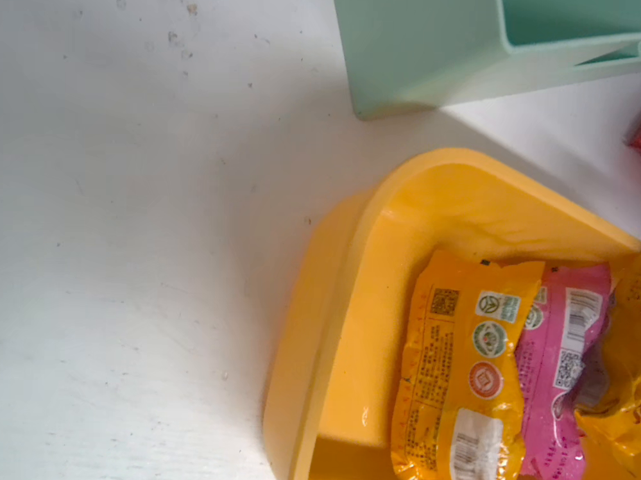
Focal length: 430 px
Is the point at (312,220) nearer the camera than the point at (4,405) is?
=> no
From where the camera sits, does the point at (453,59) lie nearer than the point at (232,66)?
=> yes
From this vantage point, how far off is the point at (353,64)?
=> The point at (353,64) appears at a camera distance of 8.2 inches.
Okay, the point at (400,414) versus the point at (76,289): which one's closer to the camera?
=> In the comparison between the point at (400,414) and the point at (76,289), the closer to the camera is the point at (76,289).
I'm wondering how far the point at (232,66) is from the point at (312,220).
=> From the point at (312,220) to the point at (232,66) it is 2.8 inches.
